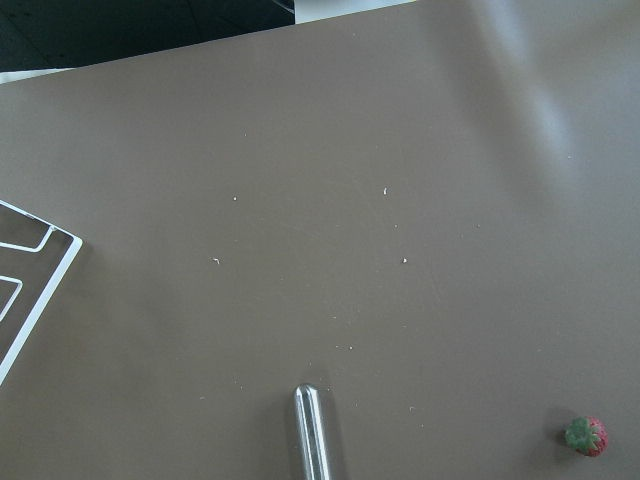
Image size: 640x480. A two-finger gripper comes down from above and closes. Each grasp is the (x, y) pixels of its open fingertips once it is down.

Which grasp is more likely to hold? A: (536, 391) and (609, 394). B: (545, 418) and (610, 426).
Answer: B

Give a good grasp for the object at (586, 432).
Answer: [[572, 464], [583, 404]]

